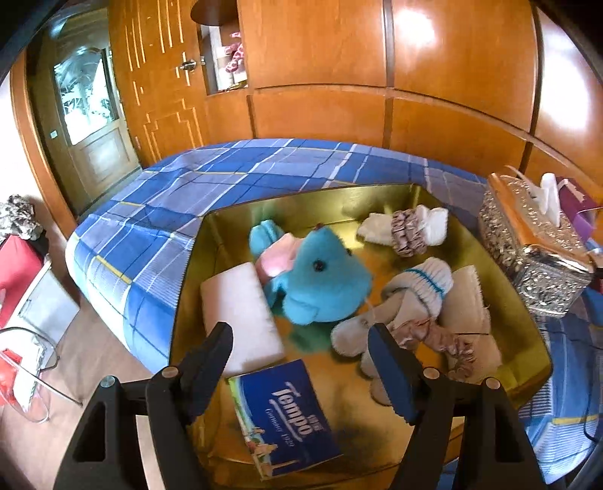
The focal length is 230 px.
Input: How far off is pixel (137, 121) from the blue plush toy seen at (320, 279)?
(A) 596.6in
(B) 147.4in
(C) 296.5in
(D) 73.3in
Output: D
Input: Which one is more distant from the lens: the blue plush toy seen at (320, 279) or the blue tissue pack seen at (286, 415)?
(A) the blue plush toy
(B) the blue tissue pack
Output: A
Input: From the camera, how far is the scrunchie seen at (407, 232)?
(A) 32.7in
(B) 17.0in
(C) 8.8in
Output: C
Input: Depth-wise, the white sponge block seen at (241, 313) or pixel (446, 158): which comes first?
(A) the white sponge block seen at (241, 313)
(B) pixel (446, 158)
Output: A
Input: Is pixel (137, 121) nearer to the point the photo was taken from than pixel (190, 233)?
(A) No
(B) Yes
Output: A
Input: What distance is pixel (126, 132) from the camera at?
(A) 85.9in
(B) 26.9in
(C) 48.1in
Output: A
Input: How far is the blue tissue pack seen at (286, 415) to the white sponge block seen at (241, 313)?
(A) 7.7in
(B) 3.5in
Output: B
